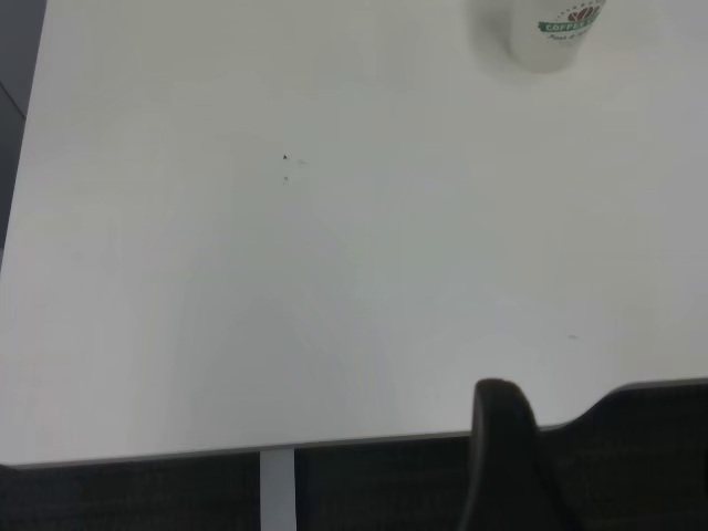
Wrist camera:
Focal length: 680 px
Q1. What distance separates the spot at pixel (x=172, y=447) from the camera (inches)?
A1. 18.3 in

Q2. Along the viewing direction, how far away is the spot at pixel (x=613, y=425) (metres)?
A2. 1.315 m

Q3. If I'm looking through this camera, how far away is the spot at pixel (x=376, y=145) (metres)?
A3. 0.566 m

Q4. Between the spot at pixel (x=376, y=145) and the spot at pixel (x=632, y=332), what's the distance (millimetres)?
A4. 248 mm

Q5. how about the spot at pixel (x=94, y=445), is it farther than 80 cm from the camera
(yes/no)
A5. No

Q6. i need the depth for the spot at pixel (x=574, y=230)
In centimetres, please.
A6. 53.0 cm

